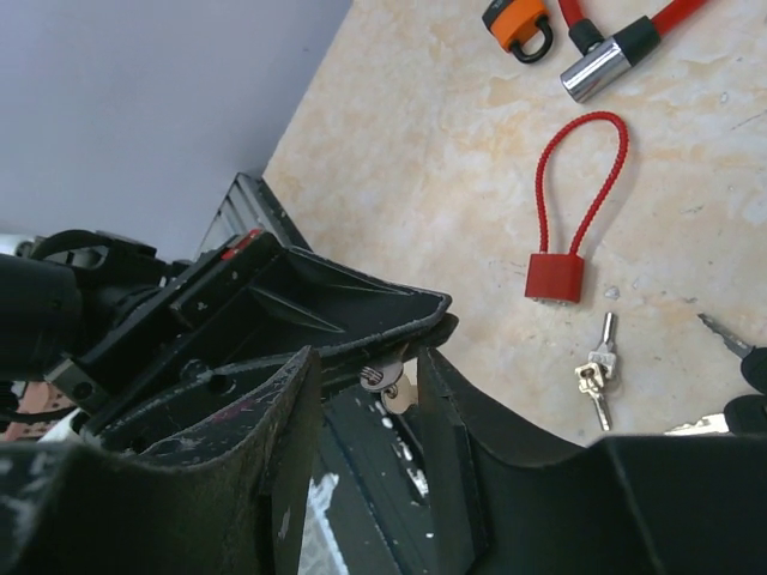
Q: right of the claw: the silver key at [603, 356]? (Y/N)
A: Y
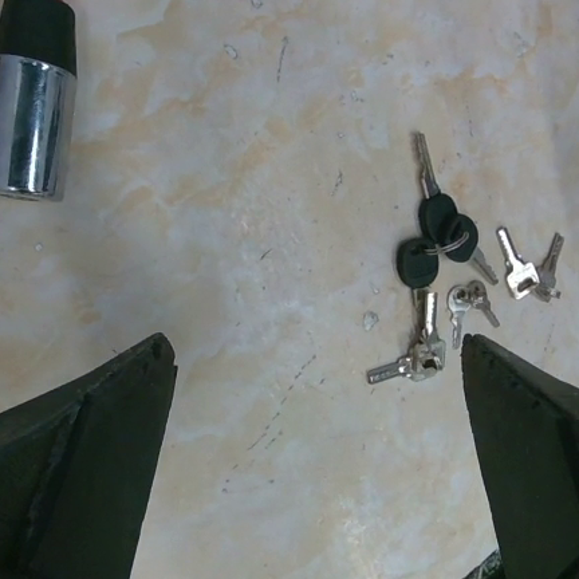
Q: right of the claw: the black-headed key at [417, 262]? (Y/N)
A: Y
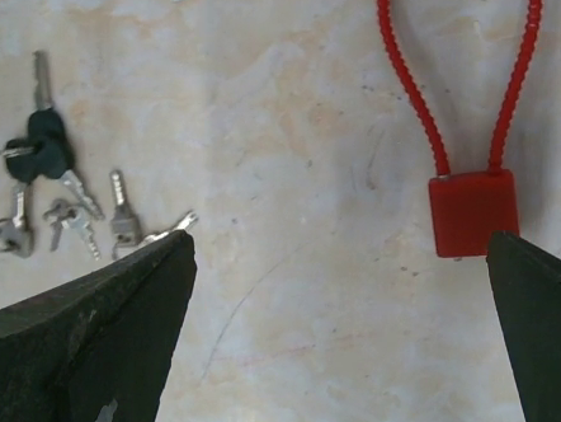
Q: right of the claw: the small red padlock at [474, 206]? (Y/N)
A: Y
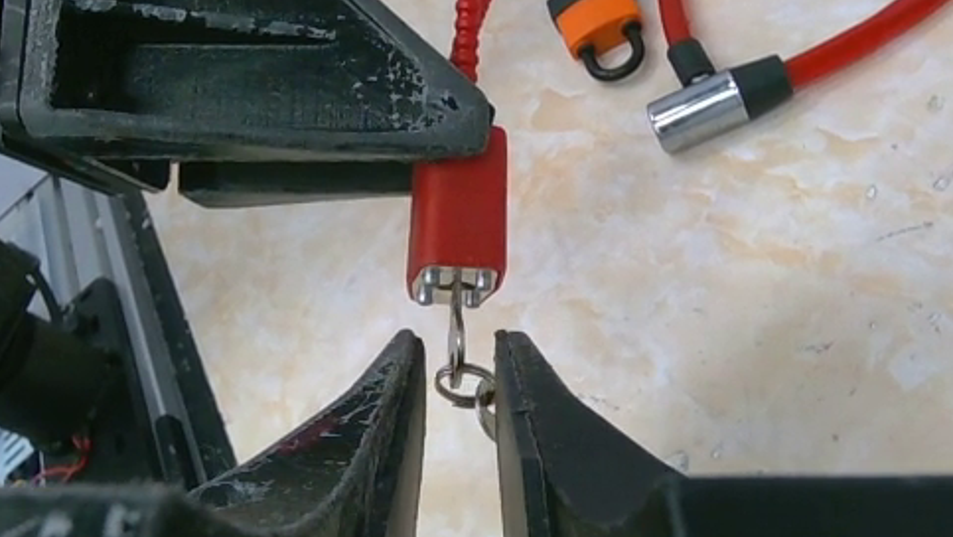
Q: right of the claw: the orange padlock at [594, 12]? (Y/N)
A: Y
